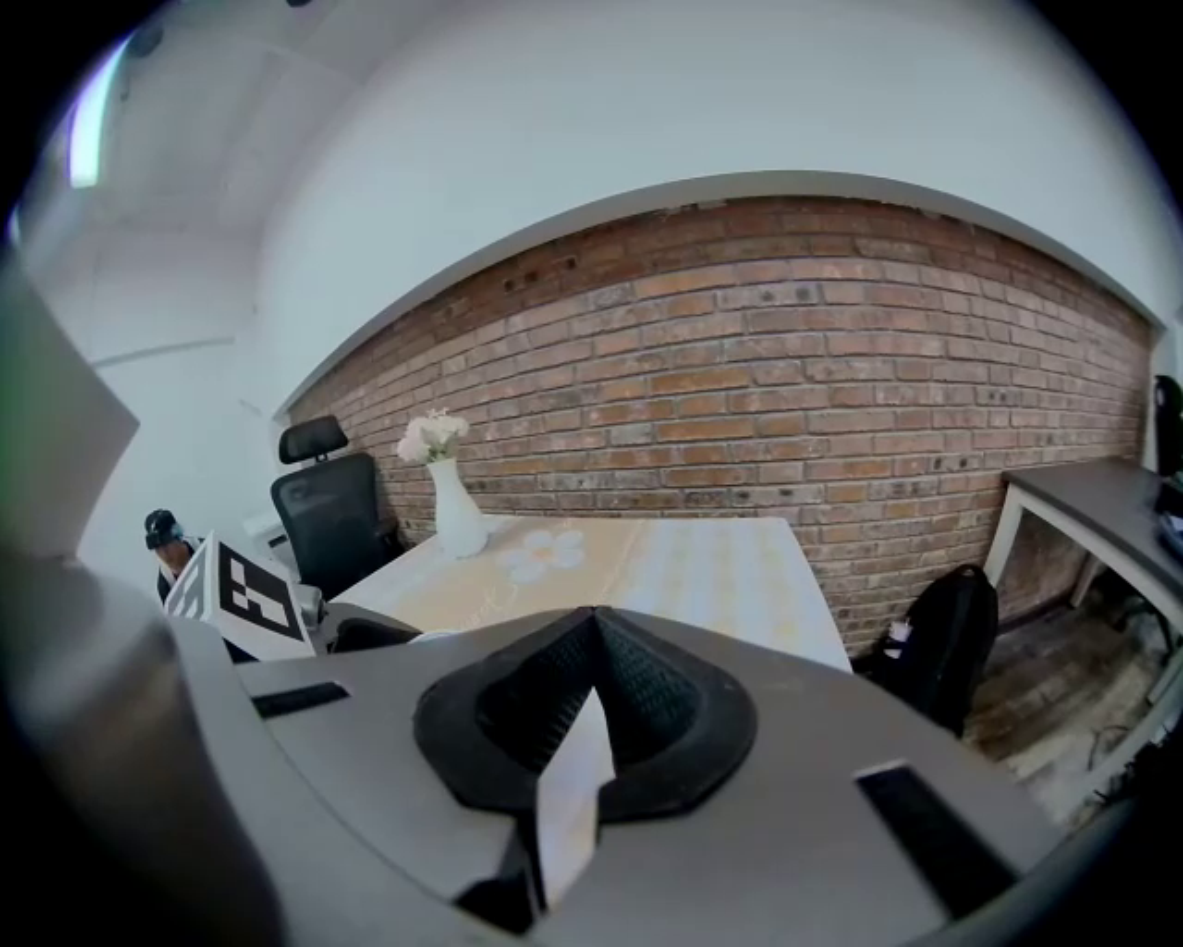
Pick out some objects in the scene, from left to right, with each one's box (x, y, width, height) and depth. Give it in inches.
white flower: [396, 411, 74, 51]; 18.3 in
white vase: [427, 459, 61, 100]; 20.6 in
white flower: [497, 529, 87, 55]; 20.7 in

